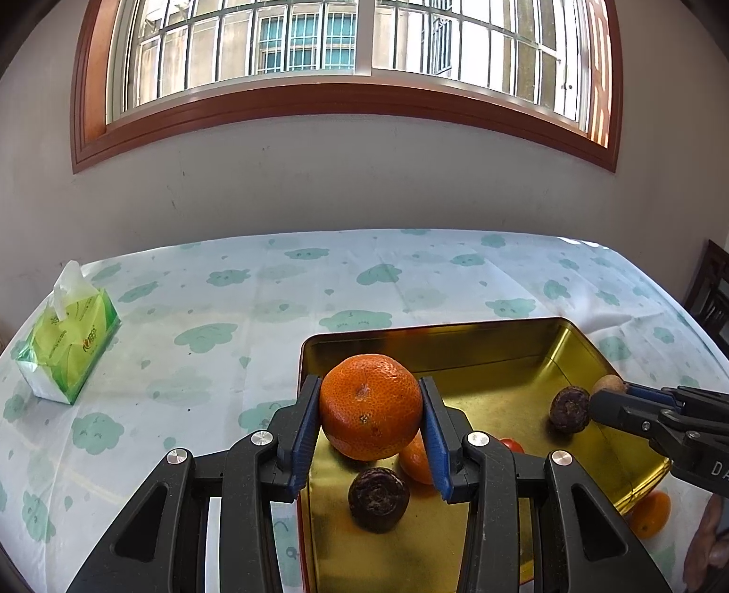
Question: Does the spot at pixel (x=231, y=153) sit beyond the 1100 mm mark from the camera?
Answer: Nope

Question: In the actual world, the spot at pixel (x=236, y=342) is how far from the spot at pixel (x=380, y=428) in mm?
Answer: 210

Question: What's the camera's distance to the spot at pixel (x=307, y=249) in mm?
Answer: 441

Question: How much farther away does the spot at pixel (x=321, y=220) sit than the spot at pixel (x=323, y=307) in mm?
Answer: 291

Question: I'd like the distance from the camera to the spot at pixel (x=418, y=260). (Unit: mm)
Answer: 422

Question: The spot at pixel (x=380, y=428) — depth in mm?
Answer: 92

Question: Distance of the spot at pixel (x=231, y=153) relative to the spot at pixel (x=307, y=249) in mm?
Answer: 298

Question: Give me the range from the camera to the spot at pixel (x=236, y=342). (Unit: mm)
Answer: 258

